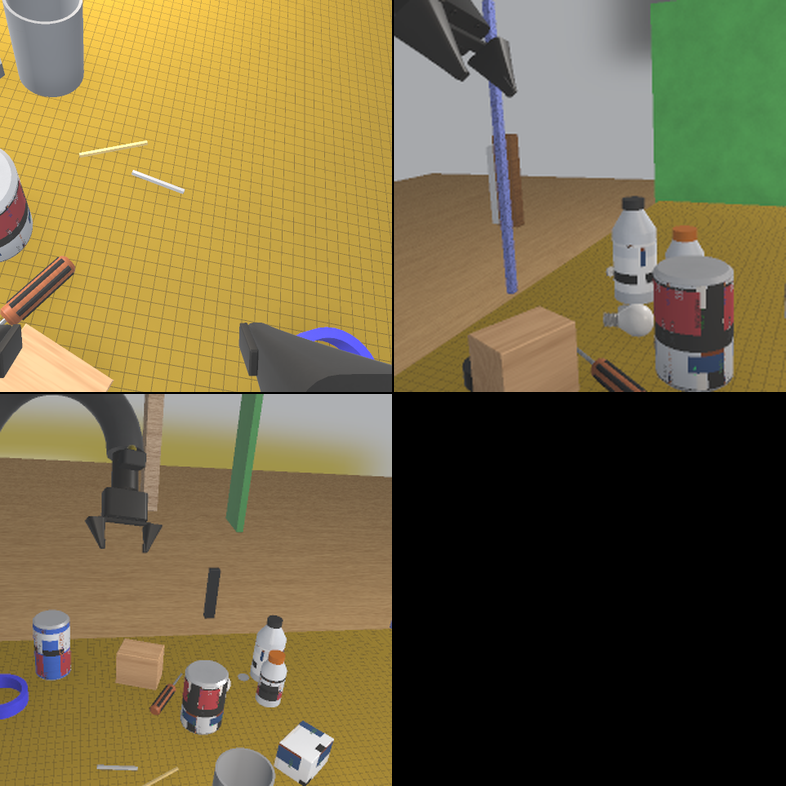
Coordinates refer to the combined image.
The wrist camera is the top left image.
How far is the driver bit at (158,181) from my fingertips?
Approx. 0.342 m.

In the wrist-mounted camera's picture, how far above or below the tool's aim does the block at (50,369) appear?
Down: 0.119 m.

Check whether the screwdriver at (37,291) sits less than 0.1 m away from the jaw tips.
No.

